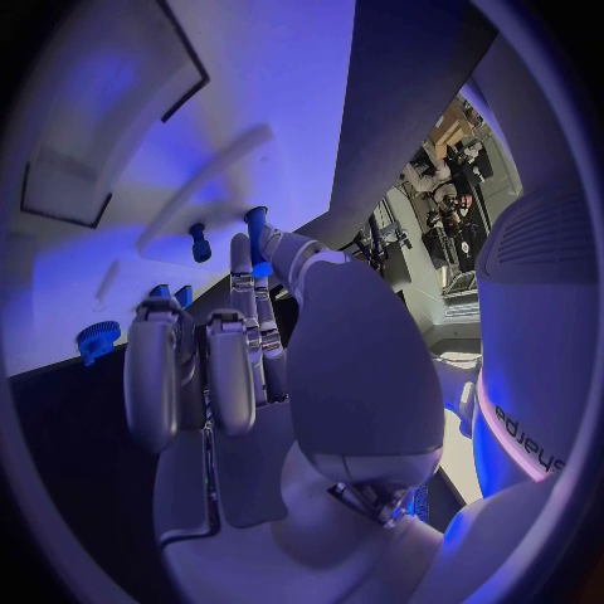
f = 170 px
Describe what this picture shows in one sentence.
A grey robotic hand reaches toward small blue parts by a pale surface under bluish light, with a cluttered workspace in the background.
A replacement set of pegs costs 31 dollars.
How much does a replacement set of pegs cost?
31 dollars
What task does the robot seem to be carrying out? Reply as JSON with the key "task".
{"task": "handling a small blue peg-like part with a robotic hand"}
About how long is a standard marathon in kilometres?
About 42 kilometres
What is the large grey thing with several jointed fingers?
A robotic hand
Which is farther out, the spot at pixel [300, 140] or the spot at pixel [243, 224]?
The spot at pixel [243, 224]
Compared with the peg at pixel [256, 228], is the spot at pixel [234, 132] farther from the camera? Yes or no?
No
